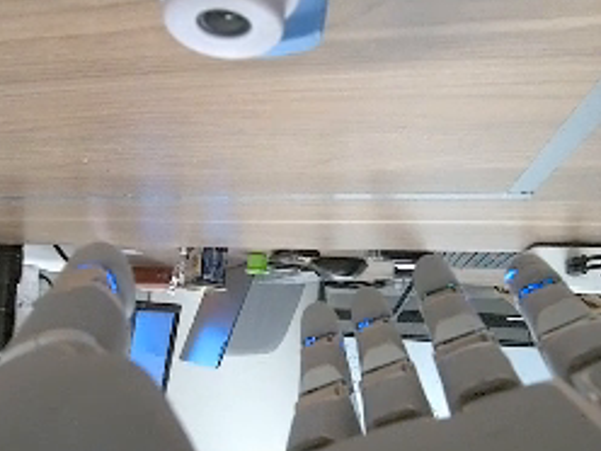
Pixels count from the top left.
* **line length pixel (260,367) to pixel (59,20) (cm):** 249.5
* **pixel (260,367) observed depth (cm):** 260.6
* **camera-to-pixel (279,328) distance (cm):** 202.9
